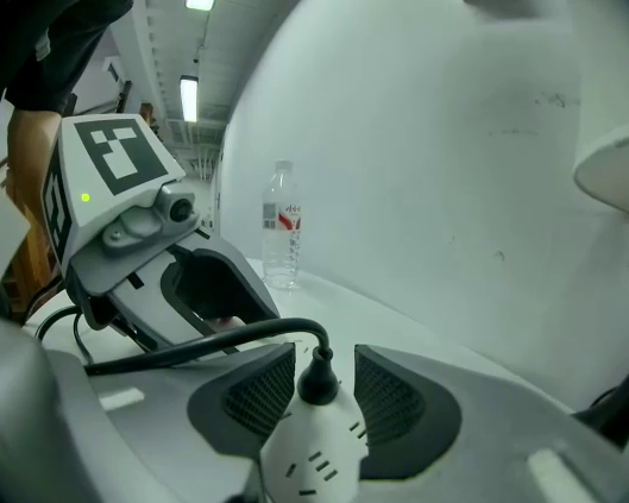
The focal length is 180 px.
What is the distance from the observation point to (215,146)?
3368 millimetres

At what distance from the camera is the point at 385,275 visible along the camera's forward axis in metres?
0.281

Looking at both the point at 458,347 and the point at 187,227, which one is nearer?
the point at 187,227

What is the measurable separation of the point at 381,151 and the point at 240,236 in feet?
3.963

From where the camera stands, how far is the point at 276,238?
1.000 ft

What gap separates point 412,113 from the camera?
0.216 meters

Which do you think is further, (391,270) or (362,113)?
(362,113)

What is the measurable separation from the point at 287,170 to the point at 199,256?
8.85 inches

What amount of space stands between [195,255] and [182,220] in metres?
0.028

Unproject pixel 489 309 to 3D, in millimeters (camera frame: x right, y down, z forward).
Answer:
(203, 67, 150)

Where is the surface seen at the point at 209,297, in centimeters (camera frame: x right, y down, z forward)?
(-9.5, 4.1, 14.8)

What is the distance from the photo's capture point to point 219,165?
305.3 centimetres

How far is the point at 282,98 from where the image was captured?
2.030ft

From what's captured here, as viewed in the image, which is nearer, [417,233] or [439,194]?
[439,194]

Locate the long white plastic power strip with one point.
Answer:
[310, 463]

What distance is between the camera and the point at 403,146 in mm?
237

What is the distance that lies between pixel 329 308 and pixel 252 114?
1360 millimetres

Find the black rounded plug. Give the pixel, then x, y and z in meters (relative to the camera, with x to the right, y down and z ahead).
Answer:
[318, 379], at (0.001, 0.087, 0.106)

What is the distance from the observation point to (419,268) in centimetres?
23.1
